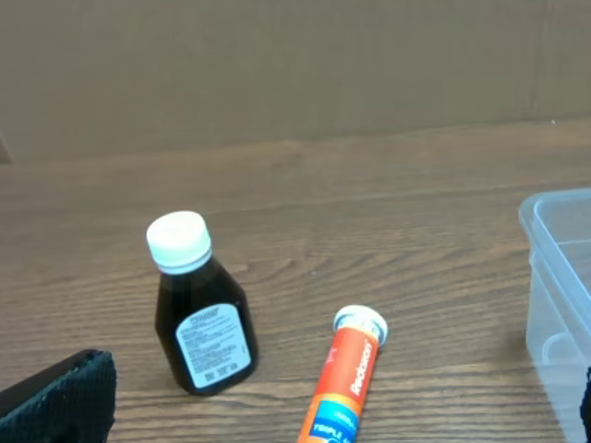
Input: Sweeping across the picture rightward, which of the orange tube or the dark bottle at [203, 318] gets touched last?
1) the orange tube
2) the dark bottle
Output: 1
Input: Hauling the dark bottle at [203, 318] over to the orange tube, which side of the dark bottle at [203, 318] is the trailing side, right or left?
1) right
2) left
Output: 2
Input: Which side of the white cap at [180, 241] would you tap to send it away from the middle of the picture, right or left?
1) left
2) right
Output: 2
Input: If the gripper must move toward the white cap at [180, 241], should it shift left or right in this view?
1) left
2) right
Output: 1
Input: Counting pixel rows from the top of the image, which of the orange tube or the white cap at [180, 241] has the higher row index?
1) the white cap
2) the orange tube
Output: 2
